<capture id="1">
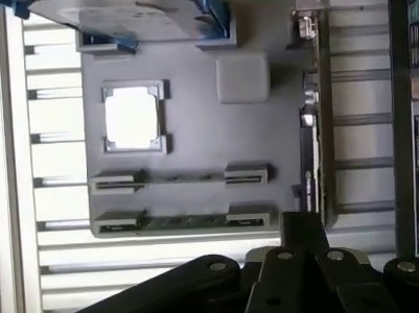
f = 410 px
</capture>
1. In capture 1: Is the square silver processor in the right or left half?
Left
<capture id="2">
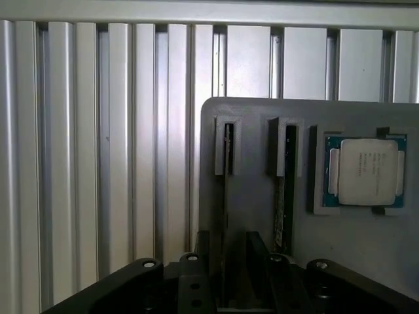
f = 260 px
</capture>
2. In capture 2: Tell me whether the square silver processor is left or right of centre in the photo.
Right
